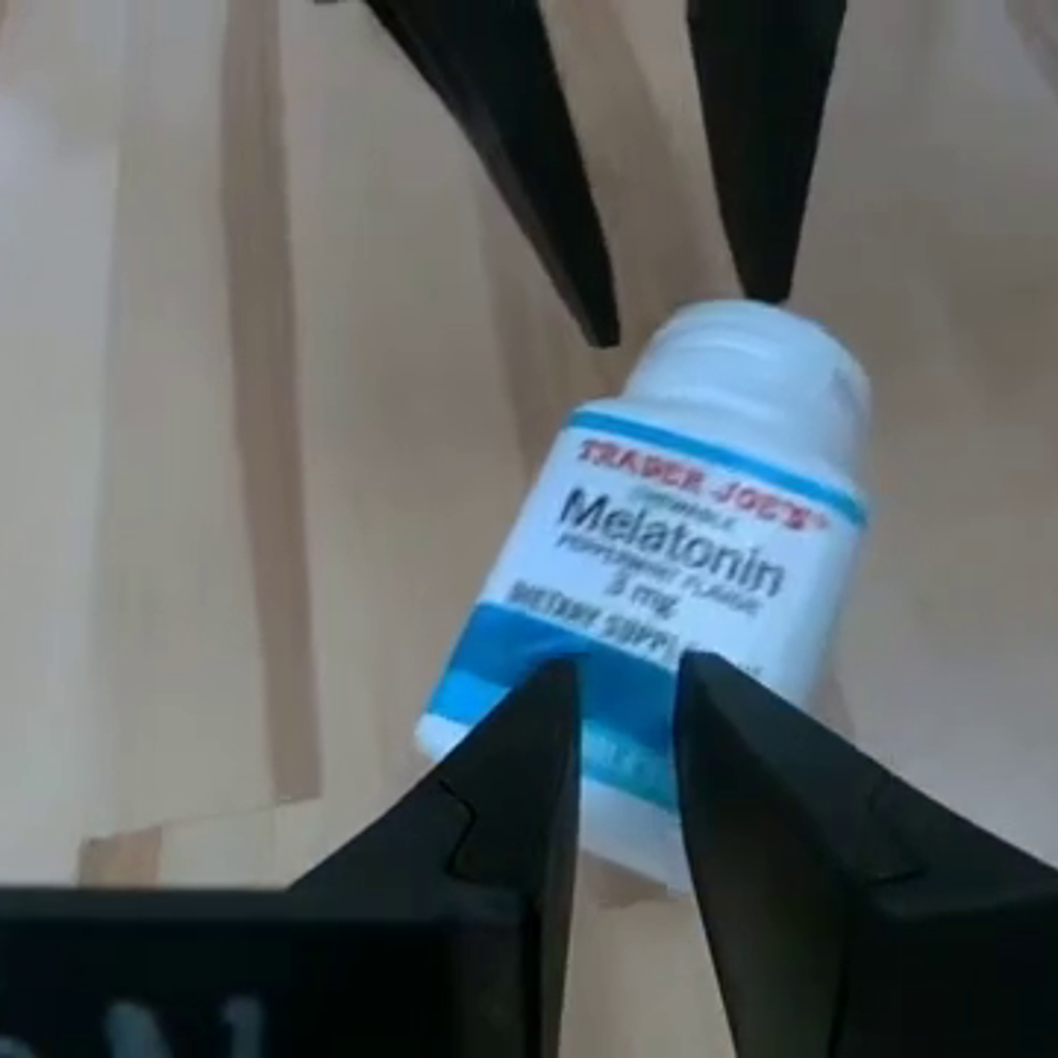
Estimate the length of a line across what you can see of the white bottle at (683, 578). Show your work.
True size ~ 4.7 cm
Edge pixels: (528, 503), (827, 648)
Size in pixels = sqrt((827 - 528)**2 + (648 - 503)**2) = 332 px
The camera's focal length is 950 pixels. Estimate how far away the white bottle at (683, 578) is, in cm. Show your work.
Distance = focal length * true size / size in pixels = 950 * 4.7 / 332 = 13.4 cm
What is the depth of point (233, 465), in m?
0.195
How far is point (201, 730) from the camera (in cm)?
17.0
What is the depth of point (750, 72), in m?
0.147
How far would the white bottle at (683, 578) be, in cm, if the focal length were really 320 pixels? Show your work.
Distance = focal length * true size / size in pixels = 320 * 4.7 / 332 = 4.5 cm
